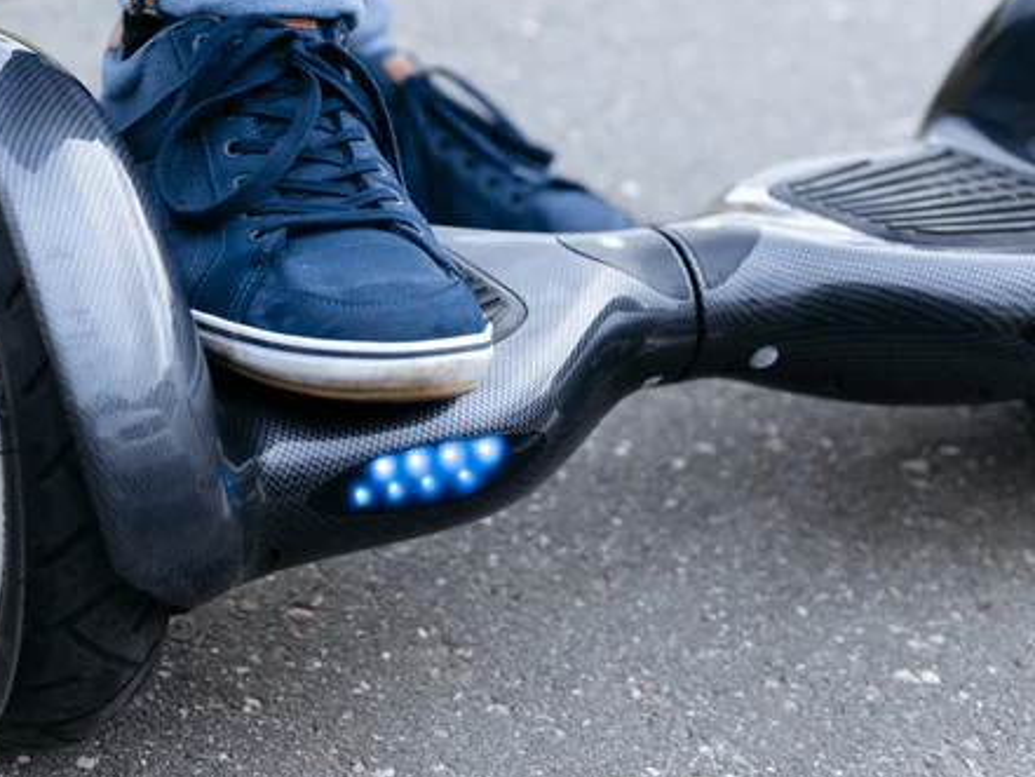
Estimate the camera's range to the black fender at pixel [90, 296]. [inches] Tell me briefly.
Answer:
36.2 inches.
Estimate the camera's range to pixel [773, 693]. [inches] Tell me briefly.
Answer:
43.6 inches.
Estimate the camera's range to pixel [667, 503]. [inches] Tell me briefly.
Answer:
49.5 inches.
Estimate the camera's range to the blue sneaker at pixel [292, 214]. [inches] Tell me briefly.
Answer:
39.7 inches.
